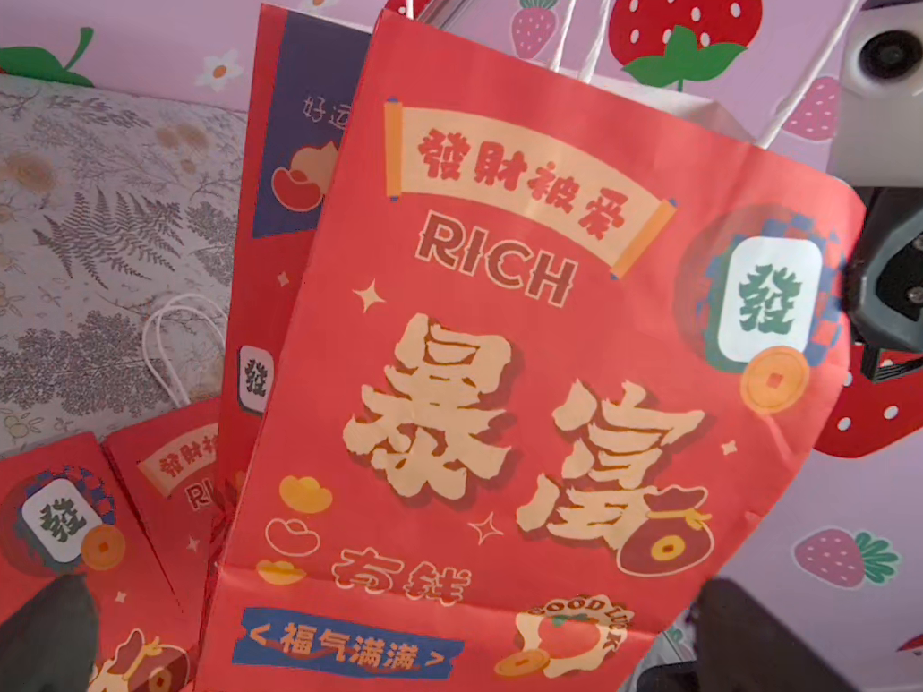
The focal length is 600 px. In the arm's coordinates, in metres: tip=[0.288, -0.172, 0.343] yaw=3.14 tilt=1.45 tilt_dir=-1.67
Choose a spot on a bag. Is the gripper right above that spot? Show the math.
Bag: pixel (567, 351)
Going straight down, the gripper lands: below the picture
Error right in the picture ≈ 0.058 m
Error up in the picture ≈ 0.085 m
Picture right, in the arm's axes = (cos(yaw), sin(yaw)) = (cos(3.14), sin(3.14)) = (-1.000, 0.002)
Picture up, in the arm's axes = (-sin(yaw), cos(yaw)) = (-0.002, -1.000)
Move = error right × picture right + error up × picture up = 0.058 × (-1.000, 0.002) + 0.085 × (-0.002, -1.000) = (-0.058, -0.085) m
Target = tip + move = (0.288, -0.172) + (-0.058, -0.085) = (0.230, -0.257) m
Distance to move = √((-0.058)² + (-0.085)²) = 0.103 m
Lined up (within 0.02 m)? 0.103 ≥ 0.02, so no
